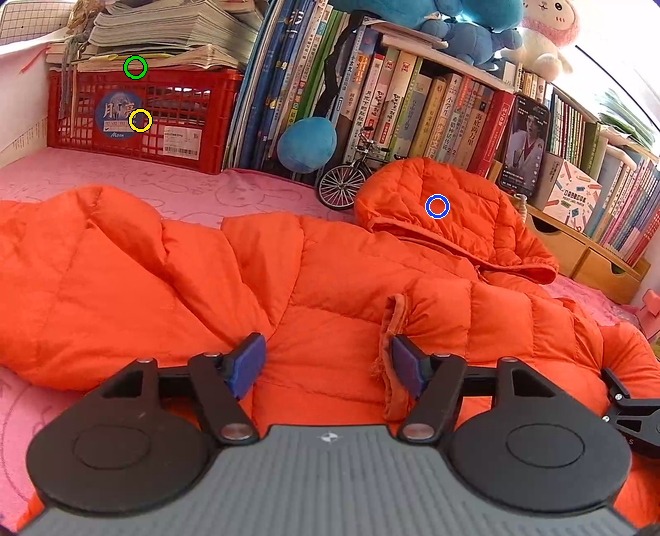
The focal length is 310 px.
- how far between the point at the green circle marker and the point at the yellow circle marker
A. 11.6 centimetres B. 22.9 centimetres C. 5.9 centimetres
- A.
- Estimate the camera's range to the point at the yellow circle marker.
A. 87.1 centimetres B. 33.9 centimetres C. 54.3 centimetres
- B.
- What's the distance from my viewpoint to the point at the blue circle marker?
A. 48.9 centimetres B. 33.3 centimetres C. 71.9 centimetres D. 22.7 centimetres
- B.
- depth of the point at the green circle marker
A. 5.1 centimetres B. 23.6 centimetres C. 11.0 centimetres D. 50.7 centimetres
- B.
